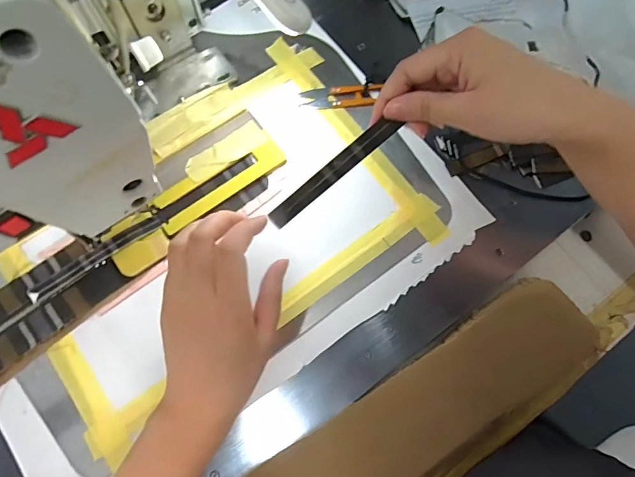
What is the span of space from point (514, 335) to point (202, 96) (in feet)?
1.23

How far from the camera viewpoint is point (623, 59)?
1.381 feet

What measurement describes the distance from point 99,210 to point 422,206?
28.1 centimetres

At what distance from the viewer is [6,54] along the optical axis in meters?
0.17

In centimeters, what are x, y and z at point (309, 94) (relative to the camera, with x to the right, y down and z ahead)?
(-0.9, -15.6, 43.8)

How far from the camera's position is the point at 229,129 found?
42.1 centimetres

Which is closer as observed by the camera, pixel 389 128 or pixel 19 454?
pixel 389 128

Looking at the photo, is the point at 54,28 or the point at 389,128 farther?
the point at 389,128

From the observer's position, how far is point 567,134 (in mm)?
250

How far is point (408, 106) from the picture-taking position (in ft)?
0.93

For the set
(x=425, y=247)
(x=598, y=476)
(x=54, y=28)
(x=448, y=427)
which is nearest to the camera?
(x=54, y=28)

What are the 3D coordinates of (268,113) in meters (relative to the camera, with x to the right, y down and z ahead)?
(-0.052, -0.134, 0.431)

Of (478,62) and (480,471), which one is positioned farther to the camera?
(480,471)

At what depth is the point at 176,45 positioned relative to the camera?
16.31 inches

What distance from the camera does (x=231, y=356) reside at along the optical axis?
269 millimetres

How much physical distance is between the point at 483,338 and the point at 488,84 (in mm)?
209

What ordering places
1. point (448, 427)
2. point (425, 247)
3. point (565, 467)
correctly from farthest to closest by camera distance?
point (425, 247) → point (448, 427) → point (565, 467)

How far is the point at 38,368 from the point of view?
1.148 ft

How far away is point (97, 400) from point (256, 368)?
0.541 feet

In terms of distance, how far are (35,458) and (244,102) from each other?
37.3 cm

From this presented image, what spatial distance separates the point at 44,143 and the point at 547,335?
0.40 metres

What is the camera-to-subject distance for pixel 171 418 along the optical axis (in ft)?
0.90

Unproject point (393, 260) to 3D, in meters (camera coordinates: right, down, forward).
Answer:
(0.073, 0.021, 0.389)
